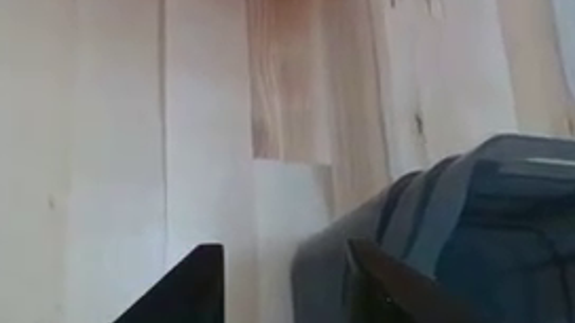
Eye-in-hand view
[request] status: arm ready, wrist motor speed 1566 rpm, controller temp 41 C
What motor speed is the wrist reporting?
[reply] 1566 rpm
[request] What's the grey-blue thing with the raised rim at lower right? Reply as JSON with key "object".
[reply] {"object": "plastic bin"}
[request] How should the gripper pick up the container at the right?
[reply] Pinch it by the rim.
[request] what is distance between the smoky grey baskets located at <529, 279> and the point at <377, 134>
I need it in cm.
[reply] Taking depth into account, the smoky grey baskets located at <529, 279> and the point at <377, 134> are 10.5 centimeters apart.
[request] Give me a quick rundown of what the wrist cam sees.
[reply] The view is of a pale wooden plank surface with visible grain and a few knots. A plastic container is partly in frame on the right, and the dark gripper fingers show along the bottom edge. The image is a bit blurry.
